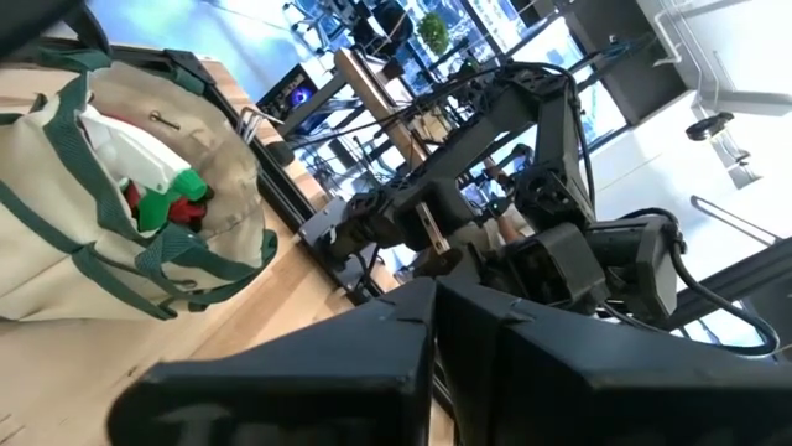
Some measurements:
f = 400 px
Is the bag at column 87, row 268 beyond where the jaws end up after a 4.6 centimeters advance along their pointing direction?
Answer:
Yep
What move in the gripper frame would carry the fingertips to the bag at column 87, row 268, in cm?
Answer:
Left by 19.4 centimeters, then down by 4.7 centimeters, then forward by 11.4 centimeters
